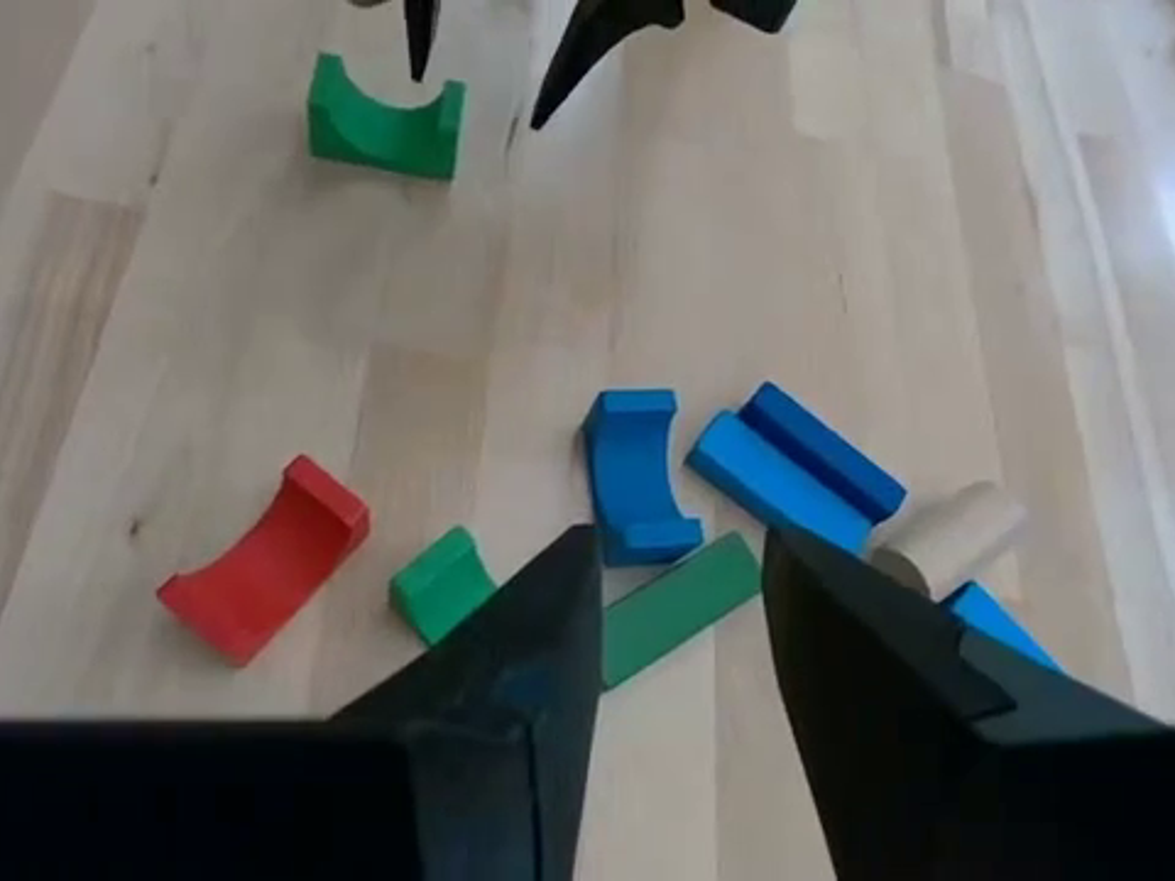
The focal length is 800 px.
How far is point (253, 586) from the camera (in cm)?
24.2
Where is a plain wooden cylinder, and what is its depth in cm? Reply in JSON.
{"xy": [951, 524], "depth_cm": 31.3}
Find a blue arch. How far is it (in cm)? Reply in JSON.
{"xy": [632, 471], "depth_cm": 30.2}
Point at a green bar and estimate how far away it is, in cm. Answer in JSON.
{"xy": [681, 608], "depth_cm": 28.5}
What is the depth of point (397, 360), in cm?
31.0
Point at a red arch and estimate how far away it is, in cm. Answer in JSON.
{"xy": [265, 566], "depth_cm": 24.7}
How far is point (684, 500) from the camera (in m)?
0.317
